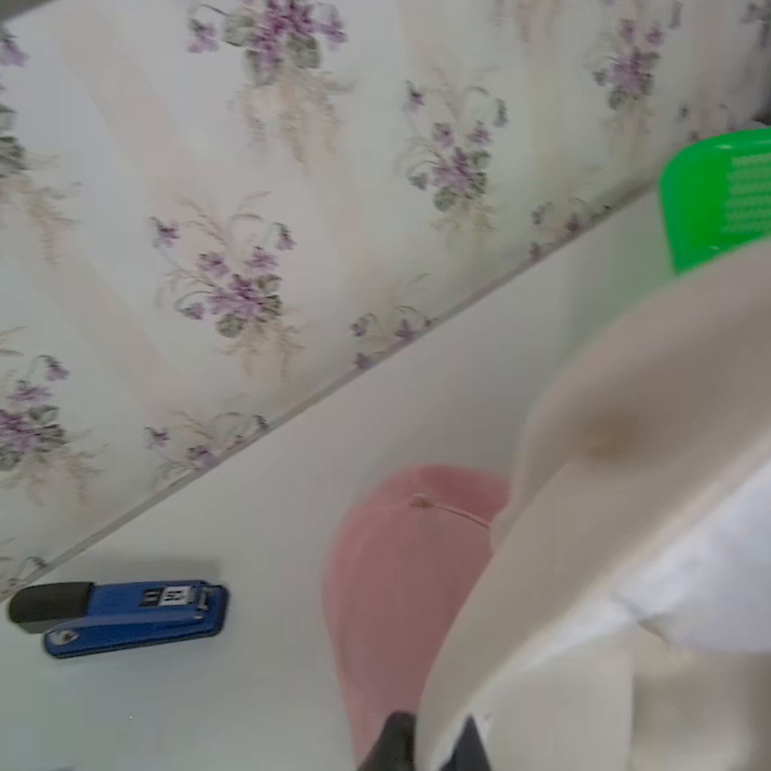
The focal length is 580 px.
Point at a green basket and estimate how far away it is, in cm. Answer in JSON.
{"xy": [750, 183], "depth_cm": 53.3}
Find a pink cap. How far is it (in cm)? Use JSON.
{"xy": [413, 540], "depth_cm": 33.7}
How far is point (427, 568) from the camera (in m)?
0.324
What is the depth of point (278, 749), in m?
0.391
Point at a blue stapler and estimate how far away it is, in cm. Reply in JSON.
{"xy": [87, 616], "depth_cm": 42.9}
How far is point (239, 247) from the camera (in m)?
0.492
